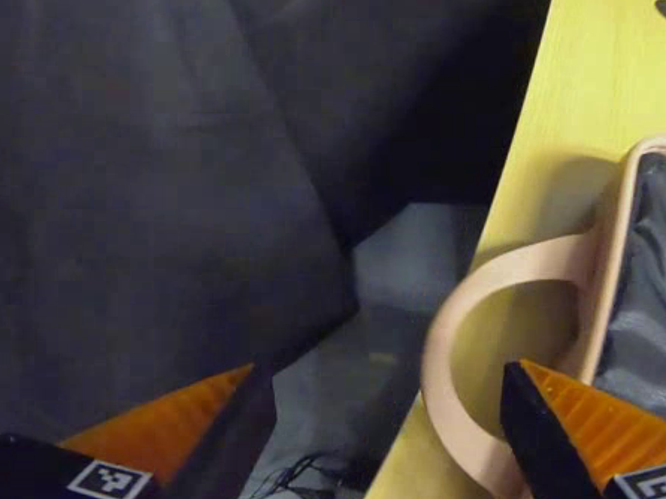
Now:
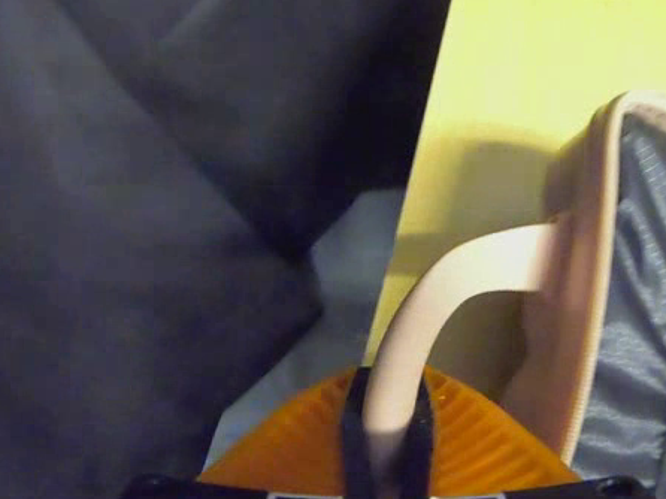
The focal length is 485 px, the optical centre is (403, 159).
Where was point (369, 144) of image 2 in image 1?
[422, 156]
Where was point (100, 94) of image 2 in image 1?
[214, 50]
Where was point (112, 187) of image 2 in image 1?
[204, 140]
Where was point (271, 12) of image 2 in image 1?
[371, 8]
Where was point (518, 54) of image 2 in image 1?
[604, 66]
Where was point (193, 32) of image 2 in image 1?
[302, 12]
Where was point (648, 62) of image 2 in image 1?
out of view
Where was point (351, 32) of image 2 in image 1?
[437, 39]
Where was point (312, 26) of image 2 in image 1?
[405, 27]
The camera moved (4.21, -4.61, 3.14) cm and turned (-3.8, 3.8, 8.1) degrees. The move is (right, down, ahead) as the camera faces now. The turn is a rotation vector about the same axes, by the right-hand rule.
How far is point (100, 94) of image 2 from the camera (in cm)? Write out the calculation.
Same point in image 1: (214, 50)
Lens distortion: too large to triangulate
Depth ~ 33.2 cm
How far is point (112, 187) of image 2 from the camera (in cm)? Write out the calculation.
Same point in image 1: (204, 140)
Lens distortion: too large to triangulate
Depth ~ 36.1 cm
